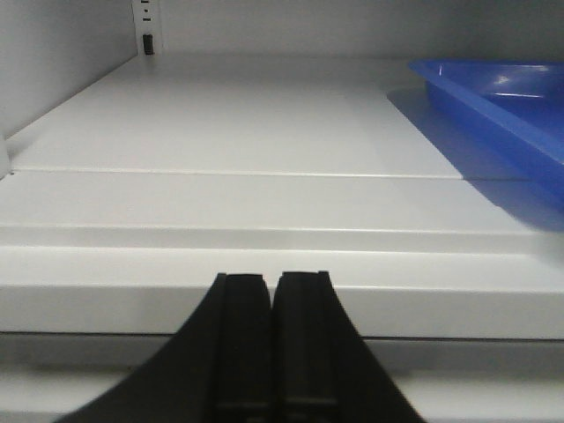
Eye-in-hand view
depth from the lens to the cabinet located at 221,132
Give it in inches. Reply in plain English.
The camera sees the cabinet located at 221,132 at a depth of 11.6 in.

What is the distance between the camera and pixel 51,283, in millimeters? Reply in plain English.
The depth of pixel 51,283 is 158 mm.

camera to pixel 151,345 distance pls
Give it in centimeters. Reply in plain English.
From the lens, pixel 151,345 is about 17.1 cm away.

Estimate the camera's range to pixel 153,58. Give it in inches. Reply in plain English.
In this image, the depth of pixel 153,58 is roughly 20.3 in.

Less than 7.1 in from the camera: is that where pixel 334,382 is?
yes

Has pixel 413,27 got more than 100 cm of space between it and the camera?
no

